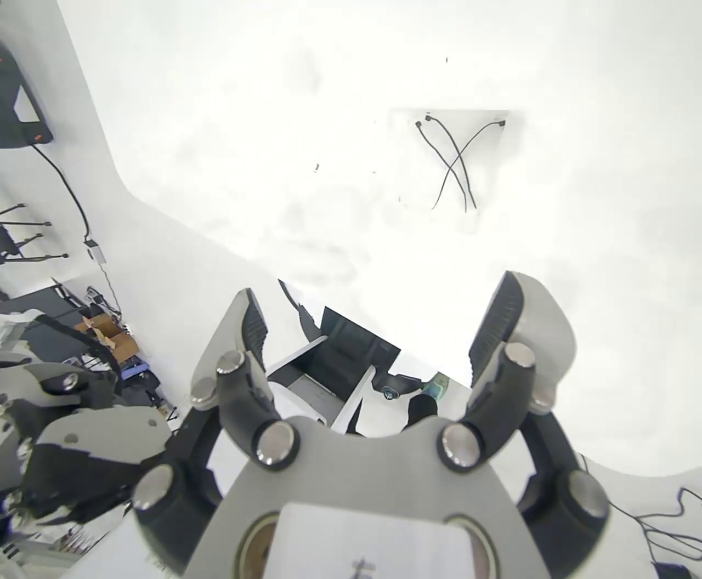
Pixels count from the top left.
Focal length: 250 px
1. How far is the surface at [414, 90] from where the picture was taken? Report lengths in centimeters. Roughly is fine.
From where the picture was taken, the surface at [414, 90] is about 22 centimeters away.
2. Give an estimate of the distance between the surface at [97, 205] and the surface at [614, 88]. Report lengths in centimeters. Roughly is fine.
The surface at [97, 205] and the surface at [614, 88] sit about 333 centimeters from each other.
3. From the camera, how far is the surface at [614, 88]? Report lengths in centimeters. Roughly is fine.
Looking through the camera, the surface at [614, 88] is about 17 centimeters away.
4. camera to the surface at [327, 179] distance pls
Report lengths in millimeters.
The camera is separated from the surface at [327, 179] by 297 millimeters.
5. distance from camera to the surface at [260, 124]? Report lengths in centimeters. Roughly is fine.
The camera is separated from the surface at [260, 124] by 30 centimeters.
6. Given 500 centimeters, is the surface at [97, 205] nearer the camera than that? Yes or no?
Yes.
